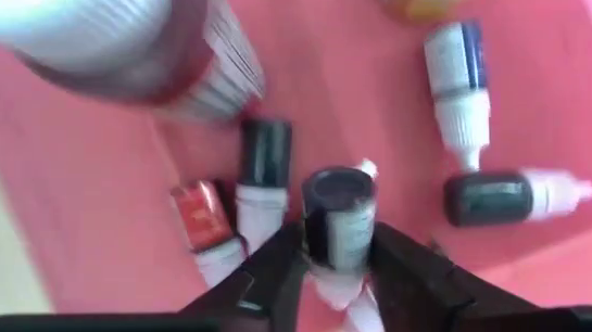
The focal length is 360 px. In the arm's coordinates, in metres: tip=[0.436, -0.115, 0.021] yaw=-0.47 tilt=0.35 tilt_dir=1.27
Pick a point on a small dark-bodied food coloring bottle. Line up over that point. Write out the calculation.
Small dark-bodied food coloring bottle: at (338, 214)
Where the gripper would land: (342, 241)
Gap right in the picture: about -0.002 m
Gap up in the picture: about 0.010 m
Picture right, in the arm's axes = (cos(yaw), sin(yaw)) = (cos(-0.47), sin(-0.47)) = (0.892, -0.453)
Picture up, in the arm's axes = (-sin(yaw), cos(yaw)) = (0.453, 0.892)
Move = gap right * picture right + gap up * picture up = -0.002 * (0.892, -0.453) + 0.010 * (0.453, 0.892) = (0.003, 0.010) m
New position = tip + move = (0.436, -0.115) + (0.003, 0.010) = (0.439, -0.105) m
Length of the move = sqrt(0.003^2 + 0.010^2) = 0.010 m
Lined up to begin with (within 0.02 m)? 0.010 < 0.02, so yes
